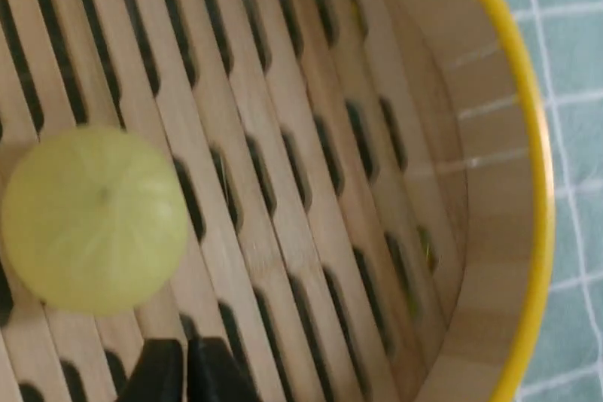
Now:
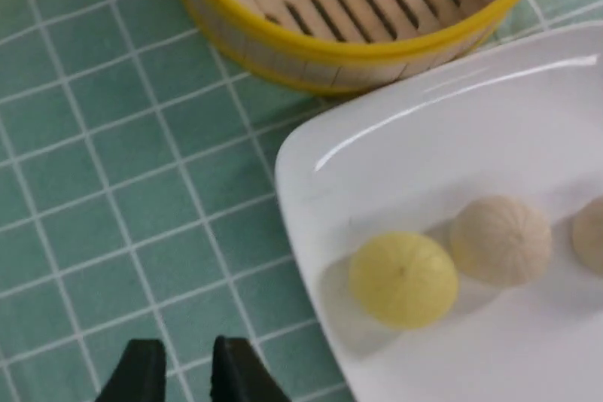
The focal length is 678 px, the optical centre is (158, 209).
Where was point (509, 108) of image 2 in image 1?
out of view
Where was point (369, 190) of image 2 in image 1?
out of view
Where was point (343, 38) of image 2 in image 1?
out of view
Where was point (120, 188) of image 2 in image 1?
out of view
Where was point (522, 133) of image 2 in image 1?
out of view
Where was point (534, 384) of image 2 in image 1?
out of view
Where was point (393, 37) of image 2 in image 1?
out of view
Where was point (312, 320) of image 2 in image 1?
out of view
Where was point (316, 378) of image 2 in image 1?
out of view
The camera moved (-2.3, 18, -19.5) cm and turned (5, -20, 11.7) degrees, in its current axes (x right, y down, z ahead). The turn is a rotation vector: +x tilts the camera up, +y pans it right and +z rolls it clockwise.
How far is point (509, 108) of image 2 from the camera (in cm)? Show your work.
Same point in image 1: out of view, so can't triangulate
Estimated depth: about 39.6 cm
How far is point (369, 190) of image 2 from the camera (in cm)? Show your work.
Same point in image 1: out of view, so can't triangulate
Estimated depth: about 39.5 cm
